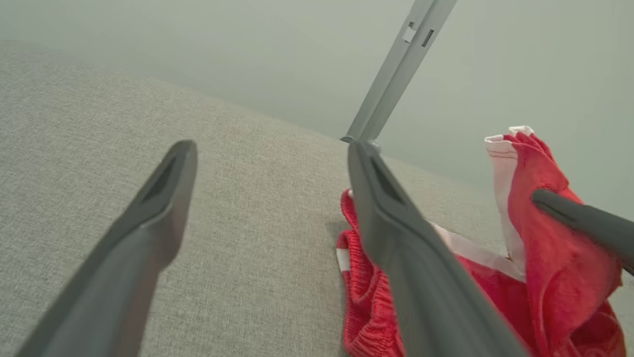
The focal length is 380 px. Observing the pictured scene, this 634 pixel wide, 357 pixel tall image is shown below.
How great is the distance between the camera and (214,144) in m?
0.338

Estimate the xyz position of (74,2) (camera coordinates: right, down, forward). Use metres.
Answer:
(-0.416, -0.301, 0.563)

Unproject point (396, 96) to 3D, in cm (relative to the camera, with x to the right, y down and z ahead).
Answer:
(15.5, -16.3, 75.7)

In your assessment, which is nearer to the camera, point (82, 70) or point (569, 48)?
point (82, 70)

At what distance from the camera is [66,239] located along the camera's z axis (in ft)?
0.669

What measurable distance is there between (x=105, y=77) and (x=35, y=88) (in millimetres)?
72

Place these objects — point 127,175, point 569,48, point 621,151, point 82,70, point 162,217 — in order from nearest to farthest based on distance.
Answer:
point 162,217
point 127,175
point 82,70
point 569,48
point 621,151

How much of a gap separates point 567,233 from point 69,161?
328 mm

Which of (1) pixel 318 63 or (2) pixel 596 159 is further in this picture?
(2) pixel 596 159

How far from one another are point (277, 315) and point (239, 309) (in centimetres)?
2.5

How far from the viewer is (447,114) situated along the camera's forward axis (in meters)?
0.798

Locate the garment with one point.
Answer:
[546, 276]

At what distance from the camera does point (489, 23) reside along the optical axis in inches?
27.97

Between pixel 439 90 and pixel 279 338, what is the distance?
2.153 feet

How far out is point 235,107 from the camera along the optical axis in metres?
0.417

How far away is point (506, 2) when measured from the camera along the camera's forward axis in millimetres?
695

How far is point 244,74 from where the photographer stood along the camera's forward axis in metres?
0.686

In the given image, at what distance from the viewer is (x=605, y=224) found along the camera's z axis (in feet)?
0.768
